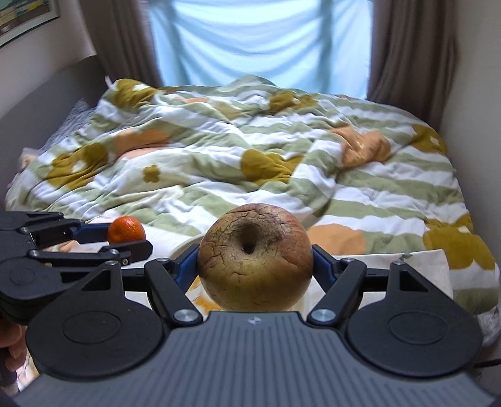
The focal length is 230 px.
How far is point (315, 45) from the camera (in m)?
1.072
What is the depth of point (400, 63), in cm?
85.0
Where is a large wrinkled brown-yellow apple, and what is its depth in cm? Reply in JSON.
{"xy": [254, 262], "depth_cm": 10.4}
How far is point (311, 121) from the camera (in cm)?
84.6
